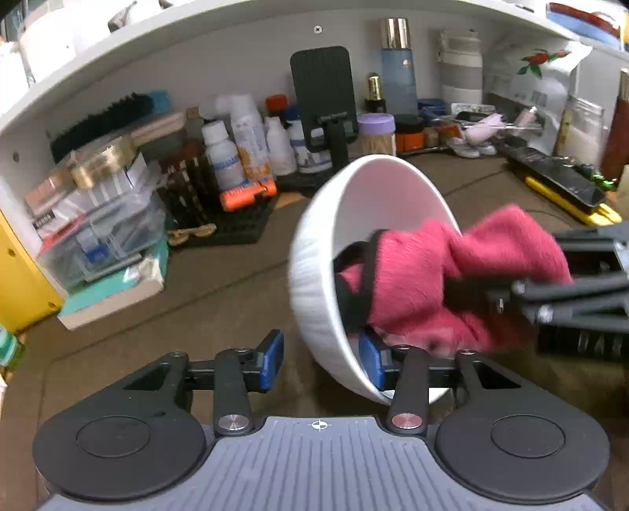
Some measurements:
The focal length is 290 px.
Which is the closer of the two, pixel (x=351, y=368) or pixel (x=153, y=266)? pixel (x=351, y=368)
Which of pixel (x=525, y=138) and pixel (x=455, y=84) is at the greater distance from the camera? pixel (x=455, y=84)
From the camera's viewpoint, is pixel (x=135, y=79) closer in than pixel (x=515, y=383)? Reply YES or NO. NO
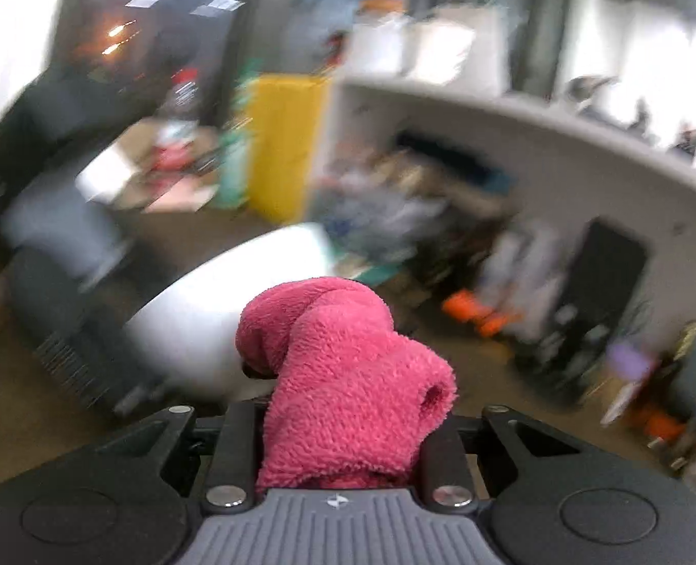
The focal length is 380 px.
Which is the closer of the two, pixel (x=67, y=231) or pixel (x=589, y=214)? pixel (x=67, y=231)
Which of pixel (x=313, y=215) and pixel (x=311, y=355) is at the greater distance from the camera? pixel (x=313, y=215)
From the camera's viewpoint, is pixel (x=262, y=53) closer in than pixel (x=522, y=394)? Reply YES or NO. NO
